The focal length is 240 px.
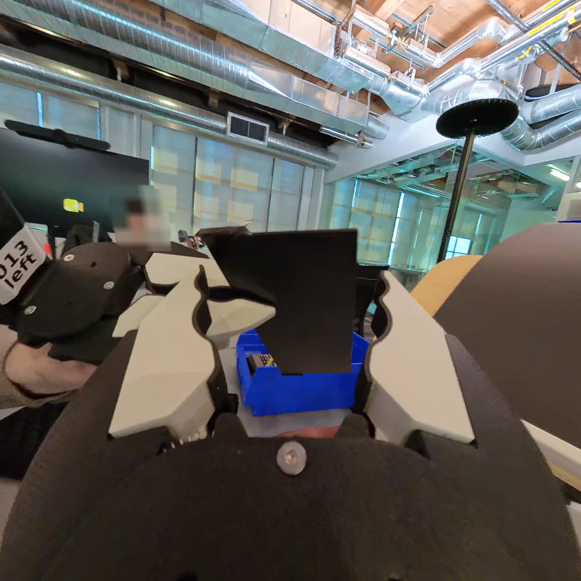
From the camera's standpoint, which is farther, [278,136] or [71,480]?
[278,136]

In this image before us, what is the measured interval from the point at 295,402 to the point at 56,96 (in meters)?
5.805

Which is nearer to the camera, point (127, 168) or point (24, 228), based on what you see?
point (24, 228)

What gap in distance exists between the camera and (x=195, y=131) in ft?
14.731

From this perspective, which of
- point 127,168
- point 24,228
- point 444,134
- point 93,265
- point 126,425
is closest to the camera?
point 126,425

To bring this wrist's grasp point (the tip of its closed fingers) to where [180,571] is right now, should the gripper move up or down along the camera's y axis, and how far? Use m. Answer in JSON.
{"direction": "down", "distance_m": 0.057}

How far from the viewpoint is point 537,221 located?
401.6cm

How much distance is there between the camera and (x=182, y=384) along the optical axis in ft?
0.223

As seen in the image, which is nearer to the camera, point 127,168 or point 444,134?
point 444,134

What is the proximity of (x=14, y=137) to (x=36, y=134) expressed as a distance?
25.3cm

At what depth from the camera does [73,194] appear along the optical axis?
2.909 metres

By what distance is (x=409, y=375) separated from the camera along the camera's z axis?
0.235 feet

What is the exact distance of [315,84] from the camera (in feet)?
9.923

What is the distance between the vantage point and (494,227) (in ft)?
16.013

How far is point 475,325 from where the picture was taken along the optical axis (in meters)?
0.298

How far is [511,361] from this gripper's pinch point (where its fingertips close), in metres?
0.263

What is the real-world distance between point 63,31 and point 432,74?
3835 millimetres

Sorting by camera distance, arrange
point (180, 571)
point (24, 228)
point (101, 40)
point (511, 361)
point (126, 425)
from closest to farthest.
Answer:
point (180, 571), point (126, 425), point (24, 228), point (511, 361), point (101, 40)

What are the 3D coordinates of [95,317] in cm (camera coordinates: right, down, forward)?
(-11.3, 1.6, 14.2)

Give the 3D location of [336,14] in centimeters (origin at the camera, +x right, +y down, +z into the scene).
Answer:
(48.0, -288.3, 255.1)

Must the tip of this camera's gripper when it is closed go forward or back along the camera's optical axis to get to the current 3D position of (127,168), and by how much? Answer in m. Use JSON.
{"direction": "forward", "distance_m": 2.910}

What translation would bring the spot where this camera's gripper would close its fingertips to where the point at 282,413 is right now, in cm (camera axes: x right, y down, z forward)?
(-1.4, 23.7, 28.9)

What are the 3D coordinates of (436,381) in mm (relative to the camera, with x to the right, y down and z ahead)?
(42, 26, 70)

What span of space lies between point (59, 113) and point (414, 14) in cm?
500.6

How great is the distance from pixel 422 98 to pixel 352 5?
1.140 metres

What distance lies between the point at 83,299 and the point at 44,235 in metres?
4.963

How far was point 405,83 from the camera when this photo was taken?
2.521 meters
